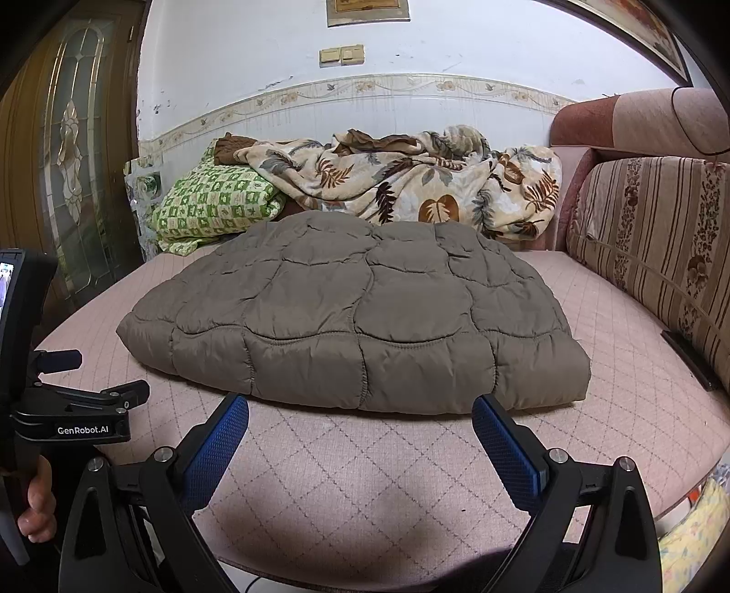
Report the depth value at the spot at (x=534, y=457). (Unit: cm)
6.4 cm

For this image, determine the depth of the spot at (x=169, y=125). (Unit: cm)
90.0 cm

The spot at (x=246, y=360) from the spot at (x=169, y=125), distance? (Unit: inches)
57.1 in

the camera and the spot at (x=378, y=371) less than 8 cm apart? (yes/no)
No

